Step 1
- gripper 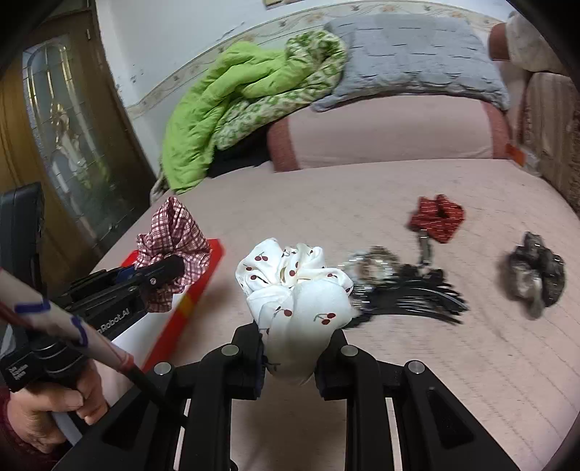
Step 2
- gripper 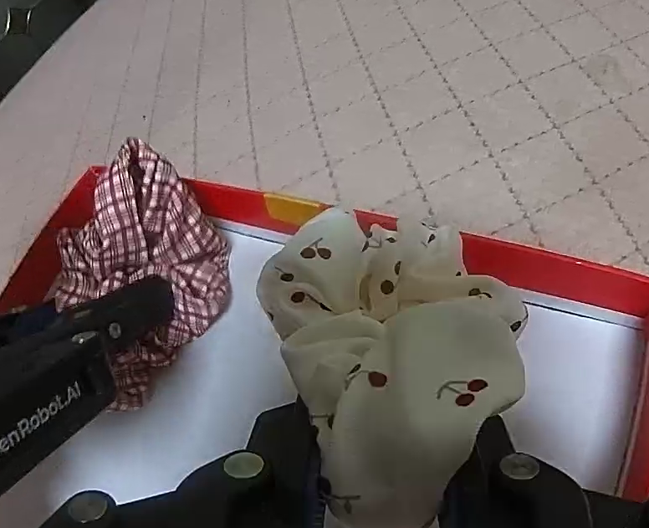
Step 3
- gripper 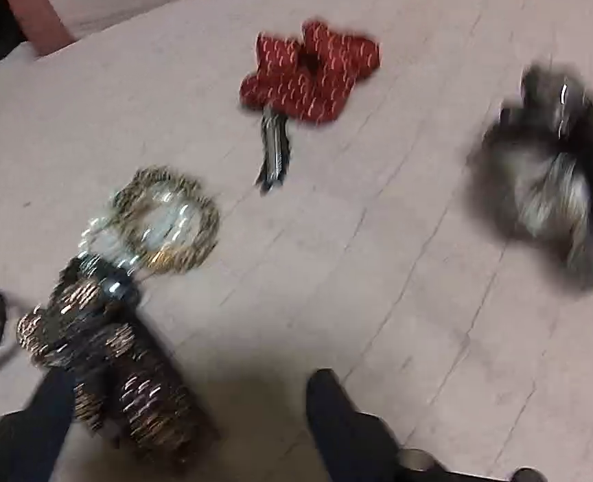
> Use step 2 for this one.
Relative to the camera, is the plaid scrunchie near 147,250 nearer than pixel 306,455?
no
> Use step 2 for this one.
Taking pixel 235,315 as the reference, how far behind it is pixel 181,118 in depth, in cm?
10.1 centimeters
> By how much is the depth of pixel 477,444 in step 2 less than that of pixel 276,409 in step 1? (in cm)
7.5 centimeters
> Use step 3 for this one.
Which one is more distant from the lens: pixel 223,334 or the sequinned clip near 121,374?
pixel 223,334
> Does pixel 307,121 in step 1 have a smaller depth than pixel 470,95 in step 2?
no
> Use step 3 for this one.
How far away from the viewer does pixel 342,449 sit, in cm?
8.6 centimeters
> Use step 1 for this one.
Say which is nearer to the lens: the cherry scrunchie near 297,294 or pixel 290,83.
the cherry scrunchie near 297,294
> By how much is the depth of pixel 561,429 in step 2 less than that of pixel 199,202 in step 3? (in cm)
9.2 centimeters
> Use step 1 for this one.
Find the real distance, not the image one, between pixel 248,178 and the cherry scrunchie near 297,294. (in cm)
63.1 centimeters
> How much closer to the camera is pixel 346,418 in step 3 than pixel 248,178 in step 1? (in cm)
57.0 centimeters
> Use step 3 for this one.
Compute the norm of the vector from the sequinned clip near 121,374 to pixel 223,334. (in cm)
4.9 centimeters
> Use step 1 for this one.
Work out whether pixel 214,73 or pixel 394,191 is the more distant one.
pixel 214,73
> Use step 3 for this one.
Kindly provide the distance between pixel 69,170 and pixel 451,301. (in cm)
28.3 centimeters
